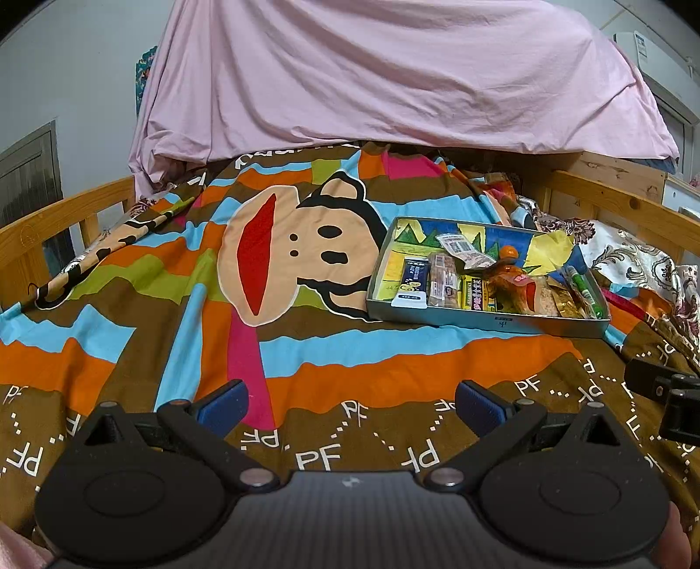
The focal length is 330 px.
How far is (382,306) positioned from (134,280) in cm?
33.5

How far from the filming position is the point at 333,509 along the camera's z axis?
50mm

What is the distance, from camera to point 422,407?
28.8cm

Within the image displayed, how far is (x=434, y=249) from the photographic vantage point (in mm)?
565

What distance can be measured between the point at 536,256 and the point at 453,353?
308mm

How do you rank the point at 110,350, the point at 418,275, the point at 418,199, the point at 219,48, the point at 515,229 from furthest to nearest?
the point at 219,48 > the point at 418,199 > the point at 515,229 > the point at 418,275 > the point at 110,350

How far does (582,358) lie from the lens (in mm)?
323

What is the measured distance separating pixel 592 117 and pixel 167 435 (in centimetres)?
96.4

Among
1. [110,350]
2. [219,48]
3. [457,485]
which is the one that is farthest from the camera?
[219,48]

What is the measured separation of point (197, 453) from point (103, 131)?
1.416 meters

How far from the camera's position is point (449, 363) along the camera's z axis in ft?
1.160

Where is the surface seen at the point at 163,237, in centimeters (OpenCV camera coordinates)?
(-35.7, -12.6, 53.0)

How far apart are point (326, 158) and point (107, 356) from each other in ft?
1.922

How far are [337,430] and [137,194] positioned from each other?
2.613 ft

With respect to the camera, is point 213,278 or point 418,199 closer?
point 213,278

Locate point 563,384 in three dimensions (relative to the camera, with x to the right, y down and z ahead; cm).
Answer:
(22.6, 8.6, 28.7)

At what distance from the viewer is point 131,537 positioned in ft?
0.111

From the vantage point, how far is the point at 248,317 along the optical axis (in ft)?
1.348

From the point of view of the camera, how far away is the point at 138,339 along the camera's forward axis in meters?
0.292

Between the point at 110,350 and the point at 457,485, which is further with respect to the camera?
the point at 110,350

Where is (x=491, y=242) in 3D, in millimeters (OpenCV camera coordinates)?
(261, -115, 561)

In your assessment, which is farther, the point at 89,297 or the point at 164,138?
the point at 164,138

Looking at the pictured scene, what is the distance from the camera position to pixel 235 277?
0.454 meters
